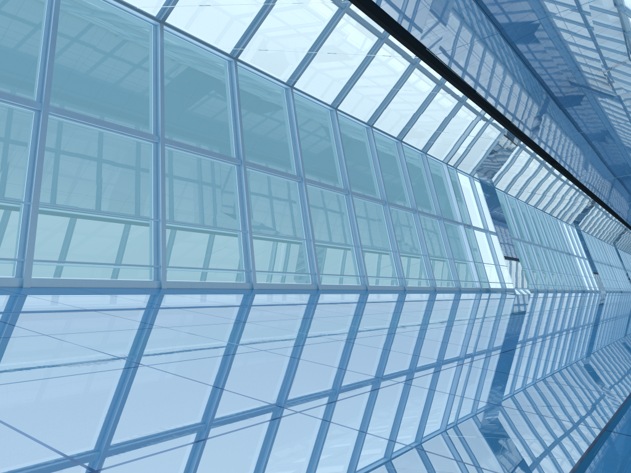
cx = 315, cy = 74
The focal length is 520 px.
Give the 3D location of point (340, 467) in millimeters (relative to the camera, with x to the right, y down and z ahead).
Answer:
(79, 1247, 1651)

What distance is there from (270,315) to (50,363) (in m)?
3.19

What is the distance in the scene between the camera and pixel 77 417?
1.89m

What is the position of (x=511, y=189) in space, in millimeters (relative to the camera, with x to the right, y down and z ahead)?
(8918, 5262, 23781)

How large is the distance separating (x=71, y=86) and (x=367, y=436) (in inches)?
2460

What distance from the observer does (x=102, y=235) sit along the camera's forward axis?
171 ft

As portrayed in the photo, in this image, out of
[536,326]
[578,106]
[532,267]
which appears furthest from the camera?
[532,267]

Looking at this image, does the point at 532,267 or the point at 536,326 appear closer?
the point at 536,326

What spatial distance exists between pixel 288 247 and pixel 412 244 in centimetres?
1090

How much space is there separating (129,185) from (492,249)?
43.1m

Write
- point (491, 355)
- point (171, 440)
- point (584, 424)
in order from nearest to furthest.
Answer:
1. point (171, 440)
2. point (584, 424)
3. point (491, 355)

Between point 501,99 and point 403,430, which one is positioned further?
point 501,99

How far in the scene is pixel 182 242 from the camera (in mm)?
48512

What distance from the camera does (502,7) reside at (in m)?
6.60

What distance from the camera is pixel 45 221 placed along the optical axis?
53987 mm

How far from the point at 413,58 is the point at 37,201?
546cm

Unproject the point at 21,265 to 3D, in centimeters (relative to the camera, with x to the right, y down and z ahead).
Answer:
(-347, 225, 615)

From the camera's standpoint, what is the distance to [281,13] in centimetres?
743

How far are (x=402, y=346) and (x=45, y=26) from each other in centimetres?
657

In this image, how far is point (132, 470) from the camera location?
149 cm

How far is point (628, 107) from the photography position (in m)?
10.4

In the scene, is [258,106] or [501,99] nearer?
[501,99]

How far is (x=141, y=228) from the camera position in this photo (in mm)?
51176
